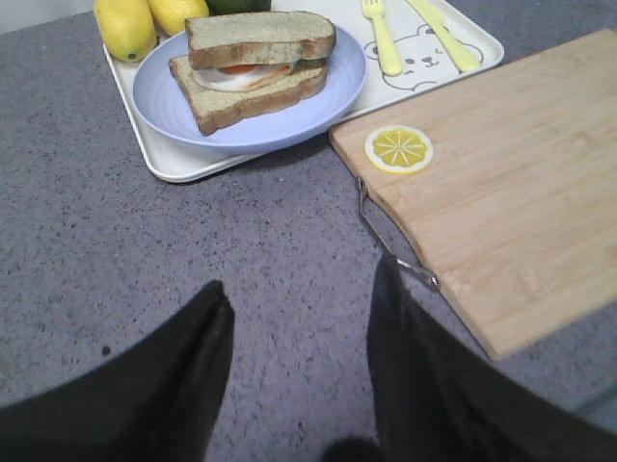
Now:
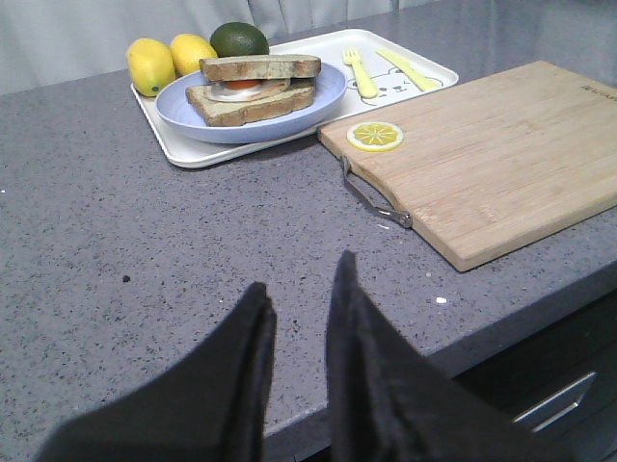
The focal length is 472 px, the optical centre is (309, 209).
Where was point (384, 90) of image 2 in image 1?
[411, 64]
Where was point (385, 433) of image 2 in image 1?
on the gripper
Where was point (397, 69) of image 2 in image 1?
[428, 28]
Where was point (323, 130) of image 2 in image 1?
[336, 134]
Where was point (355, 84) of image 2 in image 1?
[375, 50]
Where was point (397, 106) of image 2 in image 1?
[427, 97]
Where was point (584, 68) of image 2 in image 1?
out of view
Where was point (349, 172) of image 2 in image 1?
[365, 198]
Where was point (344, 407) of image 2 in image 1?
on the gripper
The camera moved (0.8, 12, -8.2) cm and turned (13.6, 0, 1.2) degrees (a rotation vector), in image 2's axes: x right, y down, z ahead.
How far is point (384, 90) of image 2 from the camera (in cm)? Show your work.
In image 1: (411, 64)
Lens distortion: small
Corrected for the turn = (411, 64) rotated by (-13.6, 0, -1.2) degrees = (405, 178)
Shift in y = 178 − 90 = 88 px
Pixels from centre = 178 − 209 = -31 px
Depth = (focal length × move down − pixels from centre × move ahead) ÷ shift = (472 × 12 − (-31) × (-8.2)) ÷ 88 = (5664 − 254.2) ÷ 88 = 5409.8 ÷ 88 = 61.5 cm
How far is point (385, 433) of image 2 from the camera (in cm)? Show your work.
In image 1: it moves with the camera, so can't triangulate
Depth ≈ 7.2 cm
